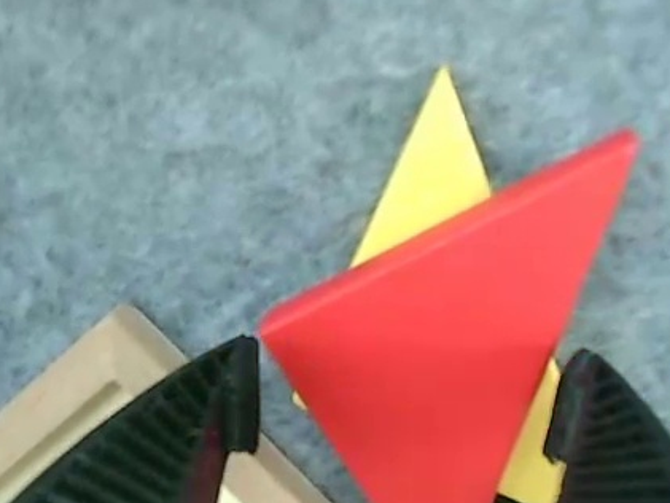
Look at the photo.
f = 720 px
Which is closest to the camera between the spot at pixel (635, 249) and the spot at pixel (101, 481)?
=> the spot at pixel (101, 481)
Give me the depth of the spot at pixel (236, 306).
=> around 144mm
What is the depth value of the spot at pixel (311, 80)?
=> around 126mm
